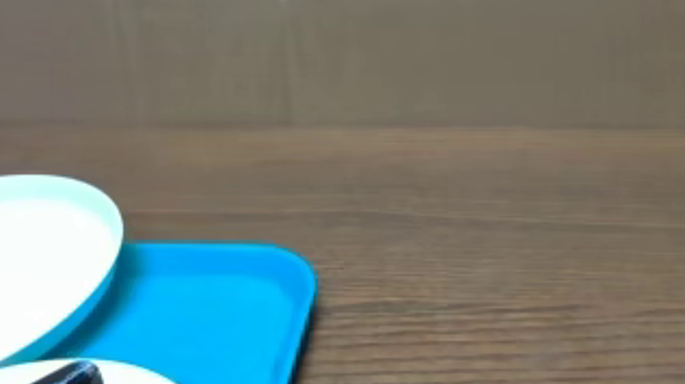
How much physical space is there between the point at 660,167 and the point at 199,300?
1.164ft

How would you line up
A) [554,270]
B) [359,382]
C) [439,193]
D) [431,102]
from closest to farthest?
[359,382] < [554,270] < [439,193] < [431,102]

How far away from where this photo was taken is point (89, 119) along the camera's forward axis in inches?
27.59

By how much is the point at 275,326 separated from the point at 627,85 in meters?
0.375

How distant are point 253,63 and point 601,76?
308mm

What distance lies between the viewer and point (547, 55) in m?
0.580

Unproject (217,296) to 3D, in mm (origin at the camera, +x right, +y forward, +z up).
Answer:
(-70, 425, -60)

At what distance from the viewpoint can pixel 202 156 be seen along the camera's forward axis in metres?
0.608

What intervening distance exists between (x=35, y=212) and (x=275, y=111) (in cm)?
23.5

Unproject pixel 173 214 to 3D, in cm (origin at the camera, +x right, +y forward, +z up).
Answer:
(-11.8, 52.5, -1.5)

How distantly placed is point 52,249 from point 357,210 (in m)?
0.195

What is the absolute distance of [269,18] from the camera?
615 millimetres

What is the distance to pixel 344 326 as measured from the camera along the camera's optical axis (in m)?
0.396

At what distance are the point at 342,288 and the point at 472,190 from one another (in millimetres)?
144

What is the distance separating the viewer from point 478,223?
1.570ft

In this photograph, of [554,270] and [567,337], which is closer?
[567,337]

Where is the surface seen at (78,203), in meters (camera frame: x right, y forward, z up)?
(-0.166, 0.476, -0.007)

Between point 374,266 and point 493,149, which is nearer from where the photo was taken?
point 374,266

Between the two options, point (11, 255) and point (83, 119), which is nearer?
point (11, 255)

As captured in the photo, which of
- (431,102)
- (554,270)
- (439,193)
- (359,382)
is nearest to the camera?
(359,382)

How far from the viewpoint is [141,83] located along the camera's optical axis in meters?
0.671

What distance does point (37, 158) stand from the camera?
634mm

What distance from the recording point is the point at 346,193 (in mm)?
533
